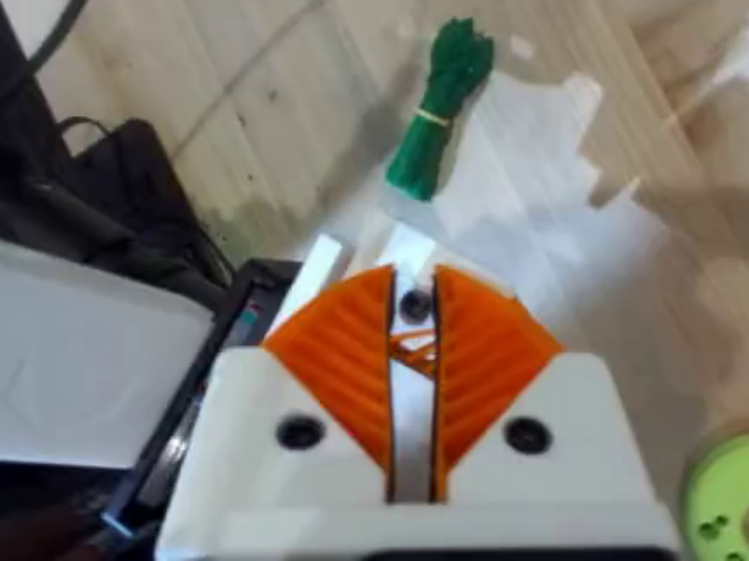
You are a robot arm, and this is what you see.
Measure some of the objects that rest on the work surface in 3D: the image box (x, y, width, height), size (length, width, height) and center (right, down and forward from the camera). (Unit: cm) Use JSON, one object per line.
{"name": "green zip tie bundle", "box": [386, 19, 109, 182], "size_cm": [10.0, 3.2, 2.1], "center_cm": [3.9, -9.7, 36.4]}

